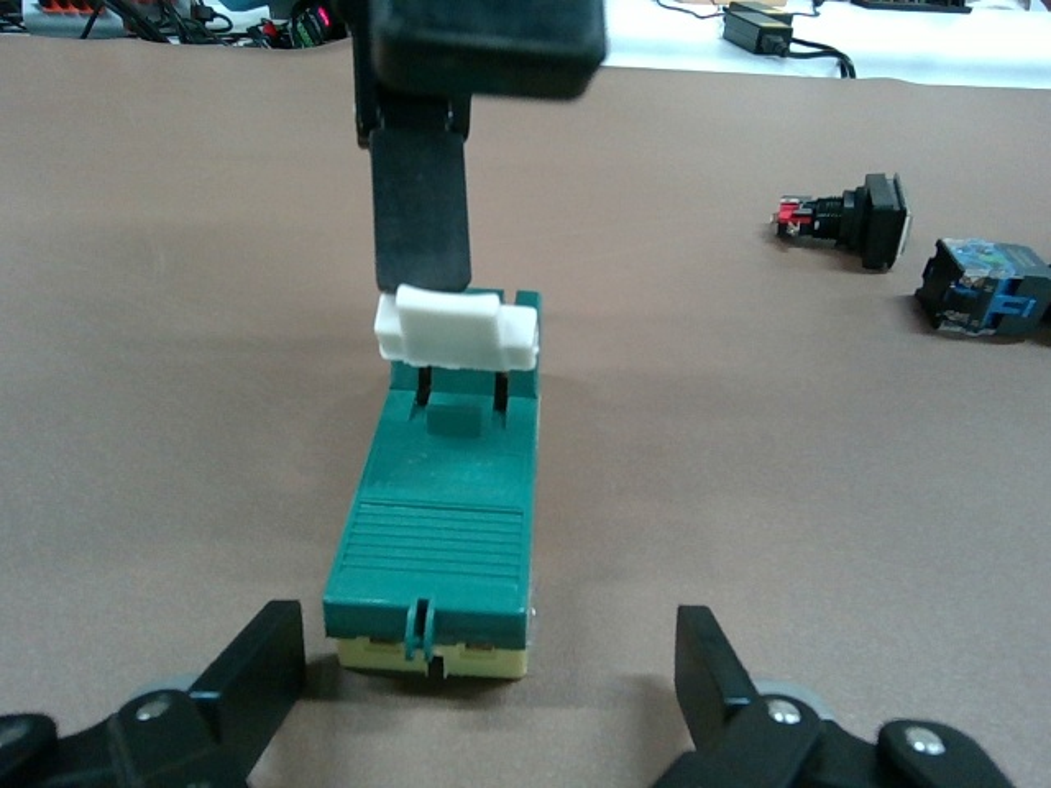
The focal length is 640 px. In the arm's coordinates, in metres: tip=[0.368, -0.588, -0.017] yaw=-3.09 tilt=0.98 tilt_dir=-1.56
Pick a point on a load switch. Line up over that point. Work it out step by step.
Load switch: pixel (436, 511)
Going straight down, the gripper lands at: (490, 641)
Offset right in the image ≈ -0.013 m
Offset up in the image ≈ 0.013 m
Image right, in the arm's axes = (cos(yaw), sin(yaw)) = (cos(-3.09), sin(-3.09)) = (-0.999, -0.052)
Image up, in the arm's axes = (-sin(yaw), cos(yaw)) = (0.052, -0.999)
Move = offset right * image right + offset up * image up = -0.013 * (-0.999, -0.052) + 0.013 * (0.052, -0.999) = (0.014, -0.012) m
Target = tip + move = (0.368, -0.588) + (0.014, -0.012) = (0.382, -0.600) m
Distance to move = sqrt(0.014^2 + (-0.012)^2) = 0.018 m
Lined up already (within 0.02 m)? 0.018 < 0.02, so yes
